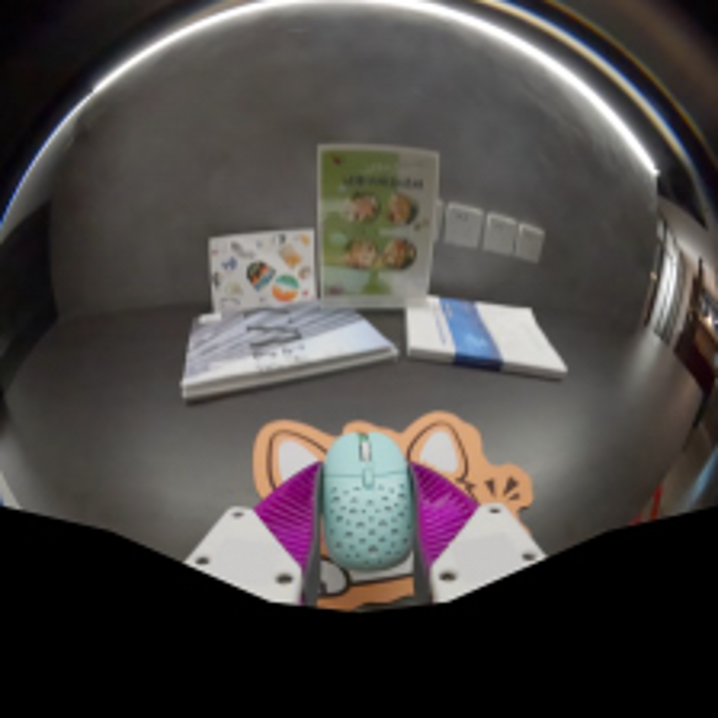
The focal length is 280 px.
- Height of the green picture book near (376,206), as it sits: 31.0 cm.
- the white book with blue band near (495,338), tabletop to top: 2.7 cm.
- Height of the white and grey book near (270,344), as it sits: 2.4 cm.
